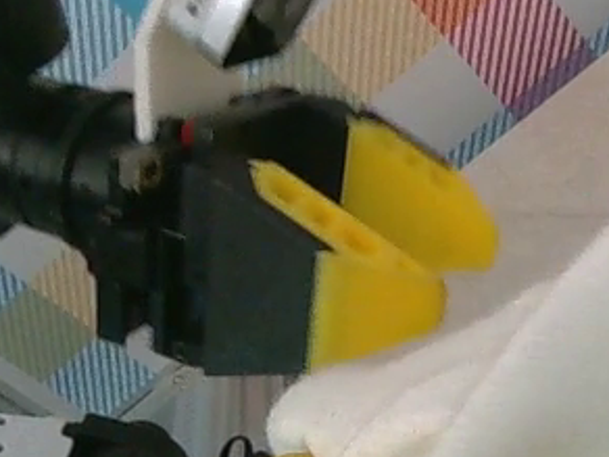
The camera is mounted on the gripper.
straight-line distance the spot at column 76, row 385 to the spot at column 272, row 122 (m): 0.619
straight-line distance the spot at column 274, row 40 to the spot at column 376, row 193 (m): 0.062
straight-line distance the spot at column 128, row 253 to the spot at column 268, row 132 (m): 0.062
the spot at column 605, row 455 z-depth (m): 0.064
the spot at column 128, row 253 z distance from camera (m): 0.233
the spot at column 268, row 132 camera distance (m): 0.265
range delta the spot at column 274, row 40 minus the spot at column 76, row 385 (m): -0.566
